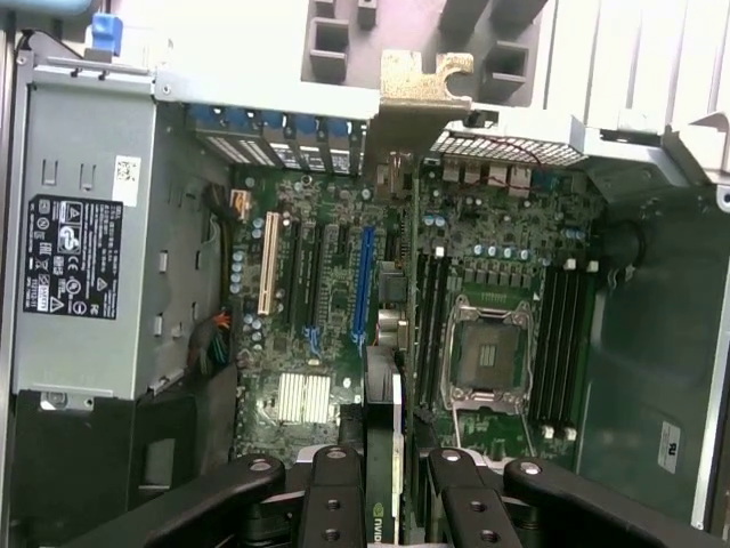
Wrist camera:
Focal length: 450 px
<question>depth of the gpu at x=387, y=421</question>
<answer>5.0 inches</answer>
<question>Estimate depth: the motherboard at x=308, y=285.</question>
<answer>15.3 inches</answer>
<question>For the log: distance between the gpu at x=387, y=421 and the motherboard at x=308, y=285?</question>
<answer>10.6 inches</answer>
<question>Could you estimate how far pixel x=541, y=265 is from the camera?</question>
<answer>15.6 inches</answer>
<question>If you stretched a string from pixel x=598, y=24 straight to pixel x=238, y=502, how long would it be?</question>
<answer>19.2 inches</answer>
